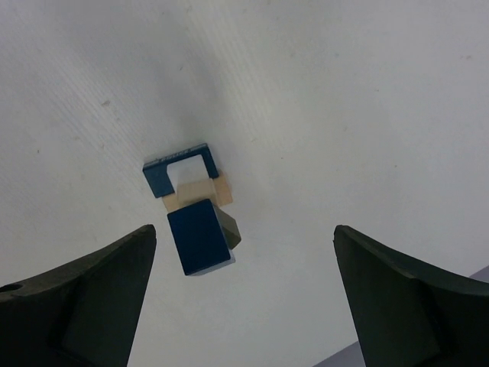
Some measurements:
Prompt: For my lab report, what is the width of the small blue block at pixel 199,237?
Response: It's about 2.9cm across.

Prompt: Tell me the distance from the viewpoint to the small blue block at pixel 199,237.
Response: 18.5cm, roughly.

